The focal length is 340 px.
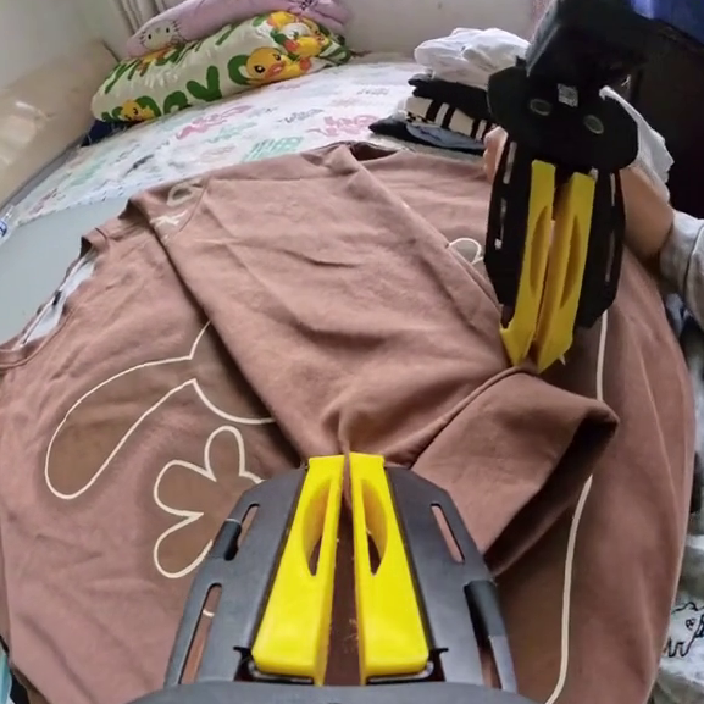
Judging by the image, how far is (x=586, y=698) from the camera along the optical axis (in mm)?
98

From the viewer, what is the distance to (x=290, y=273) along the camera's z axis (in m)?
0.32

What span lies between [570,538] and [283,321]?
26.2 centimetres

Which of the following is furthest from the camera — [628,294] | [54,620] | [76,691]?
[628,294]

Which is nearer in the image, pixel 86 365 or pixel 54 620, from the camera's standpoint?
pixel 54 620

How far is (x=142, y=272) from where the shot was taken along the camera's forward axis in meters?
0.39

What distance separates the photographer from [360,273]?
1.024ft

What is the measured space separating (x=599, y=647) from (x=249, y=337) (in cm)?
33.4

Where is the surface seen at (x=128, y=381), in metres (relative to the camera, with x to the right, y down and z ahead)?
(-0.211, 0.016, 0.287)

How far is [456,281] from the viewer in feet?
0.95

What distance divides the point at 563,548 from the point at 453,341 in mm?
160

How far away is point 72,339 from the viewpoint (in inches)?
13.62

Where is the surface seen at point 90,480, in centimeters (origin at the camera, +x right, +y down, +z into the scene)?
(-22.9, 9.5, 23.1)

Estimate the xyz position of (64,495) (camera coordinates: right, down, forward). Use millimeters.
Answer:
(-264, 110, 224)

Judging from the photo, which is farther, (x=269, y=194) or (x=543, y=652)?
(x=269, y=194)

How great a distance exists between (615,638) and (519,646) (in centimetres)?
6.7

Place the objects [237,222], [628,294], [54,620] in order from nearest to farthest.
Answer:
1. [54,620]
2. [628,294]
3. [237,222]

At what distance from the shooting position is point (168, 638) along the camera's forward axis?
0.15 meters

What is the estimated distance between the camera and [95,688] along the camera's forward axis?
117 mm

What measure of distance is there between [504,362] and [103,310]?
1.433ft

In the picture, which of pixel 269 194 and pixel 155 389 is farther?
pixel 269 194

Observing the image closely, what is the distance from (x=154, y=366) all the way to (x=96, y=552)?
17.1cm

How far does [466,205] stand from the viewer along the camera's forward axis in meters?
0.38
